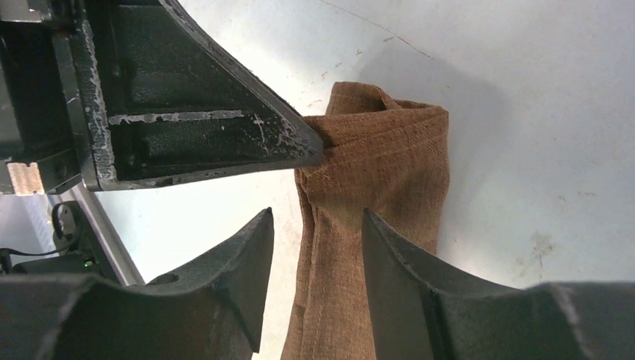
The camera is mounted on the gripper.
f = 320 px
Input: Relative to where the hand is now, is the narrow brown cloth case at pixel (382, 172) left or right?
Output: The lateral correction needed for the narrow brown cloth case at pixel (382, 172) is to the right.
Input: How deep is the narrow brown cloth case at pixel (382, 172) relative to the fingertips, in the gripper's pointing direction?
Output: Only counting the approach direction, the narrow brown cloth case at pixel (382, 172) is forward of the fingertip plane by 1.5 cm.
